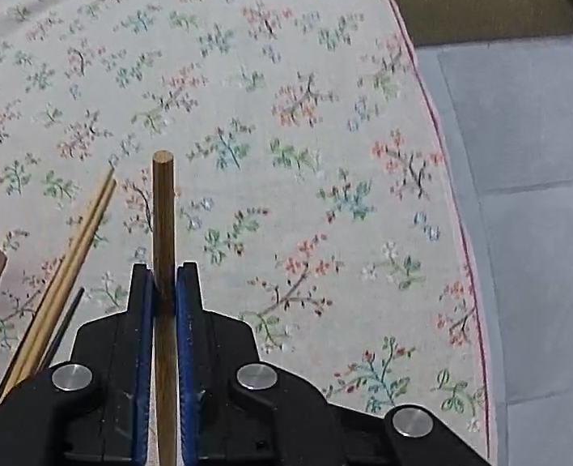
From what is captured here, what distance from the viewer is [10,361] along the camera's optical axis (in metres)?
0.318

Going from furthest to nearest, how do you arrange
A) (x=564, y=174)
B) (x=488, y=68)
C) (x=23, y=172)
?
(x=488, y=68), (x=564, y=174), (x=23, y=172)

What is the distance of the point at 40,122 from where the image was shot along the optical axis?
433mm

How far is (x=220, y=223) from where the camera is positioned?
0.355m

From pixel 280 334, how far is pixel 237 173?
131mm

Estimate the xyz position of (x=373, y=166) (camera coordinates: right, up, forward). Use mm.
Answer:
(64, 46, 356)

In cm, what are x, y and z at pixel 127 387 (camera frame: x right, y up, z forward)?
(-2.6, -2.8, 8.1)

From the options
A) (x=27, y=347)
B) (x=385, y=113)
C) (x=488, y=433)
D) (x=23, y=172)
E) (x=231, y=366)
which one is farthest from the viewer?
(x=23, y=172)

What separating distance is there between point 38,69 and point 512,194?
65.1cm

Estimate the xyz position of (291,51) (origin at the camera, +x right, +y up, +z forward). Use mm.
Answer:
(9, 159, 425)

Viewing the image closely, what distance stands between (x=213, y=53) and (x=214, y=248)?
20.2 centimetres

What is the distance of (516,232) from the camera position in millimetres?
653

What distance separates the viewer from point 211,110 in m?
0.407

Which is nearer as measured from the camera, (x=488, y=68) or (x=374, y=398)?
(x=374, y=398)

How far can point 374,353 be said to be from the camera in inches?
11.45

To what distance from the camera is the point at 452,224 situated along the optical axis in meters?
0.324

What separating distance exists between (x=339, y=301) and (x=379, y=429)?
0.762 feet

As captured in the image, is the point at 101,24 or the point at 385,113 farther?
the point at 101,24

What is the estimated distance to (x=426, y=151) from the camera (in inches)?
13.99

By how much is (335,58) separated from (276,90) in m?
0.061

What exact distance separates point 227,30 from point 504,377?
51.6 centimetres

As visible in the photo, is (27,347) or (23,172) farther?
(23,172)

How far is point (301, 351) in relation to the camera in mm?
299
